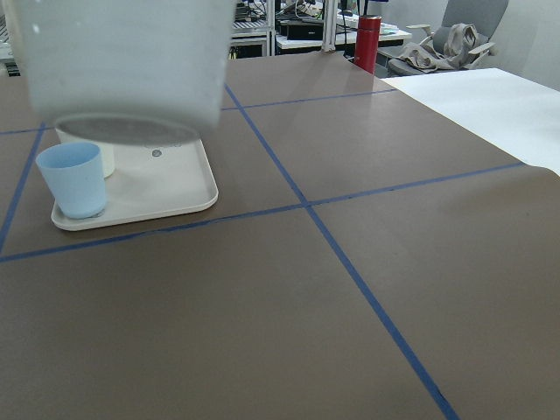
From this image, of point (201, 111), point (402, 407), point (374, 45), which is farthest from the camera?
point (374, 45)

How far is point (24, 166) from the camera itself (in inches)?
26.37

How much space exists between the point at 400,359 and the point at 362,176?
0.339 meters

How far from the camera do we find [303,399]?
1.117 feet

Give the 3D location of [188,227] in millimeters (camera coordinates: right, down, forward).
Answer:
(-122, 26, 535)

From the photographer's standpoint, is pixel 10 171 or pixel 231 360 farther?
pixel 10 171

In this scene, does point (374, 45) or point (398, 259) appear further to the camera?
point (374, 45)

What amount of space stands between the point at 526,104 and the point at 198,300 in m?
1.215

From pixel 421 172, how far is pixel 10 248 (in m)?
0.595

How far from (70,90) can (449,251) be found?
1.466 ft

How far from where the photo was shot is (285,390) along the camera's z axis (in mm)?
346

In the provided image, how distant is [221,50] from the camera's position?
0.745 ft

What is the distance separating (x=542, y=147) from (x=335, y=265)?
0.791m

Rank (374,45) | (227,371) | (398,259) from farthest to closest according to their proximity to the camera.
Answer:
1. (374,45)
2. (398,259)
3. (227,371)

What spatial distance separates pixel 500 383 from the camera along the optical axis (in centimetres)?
35.3

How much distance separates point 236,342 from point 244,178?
0.310 m

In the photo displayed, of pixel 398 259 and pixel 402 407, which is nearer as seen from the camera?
pixel 402 407

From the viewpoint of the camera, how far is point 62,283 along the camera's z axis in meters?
0.450

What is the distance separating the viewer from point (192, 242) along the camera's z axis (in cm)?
51.1

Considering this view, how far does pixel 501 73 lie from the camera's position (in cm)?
149.3

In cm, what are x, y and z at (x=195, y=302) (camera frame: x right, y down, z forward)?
(-9.0, 9.9, 42.8)

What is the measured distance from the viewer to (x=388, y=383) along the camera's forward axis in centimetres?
35.2

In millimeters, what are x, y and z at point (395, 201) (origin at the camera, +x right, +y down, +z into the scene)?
(167, -10, 589)
